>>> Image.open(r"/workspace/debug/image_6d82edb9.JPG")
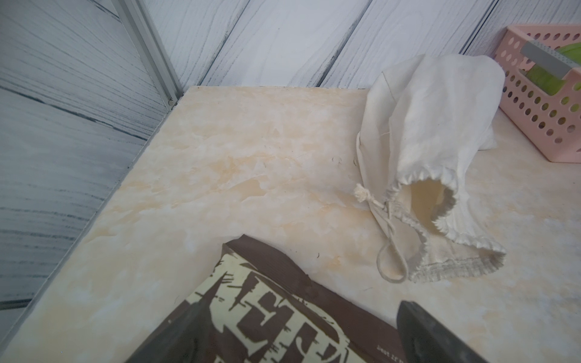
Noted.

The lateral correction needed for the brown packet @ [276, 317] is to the left.
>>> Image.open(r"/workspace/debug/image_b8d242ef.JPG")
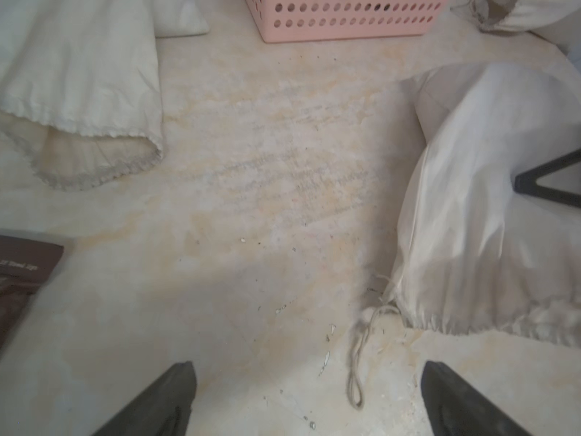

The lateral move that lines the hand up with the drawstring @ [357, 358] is 44mm right.
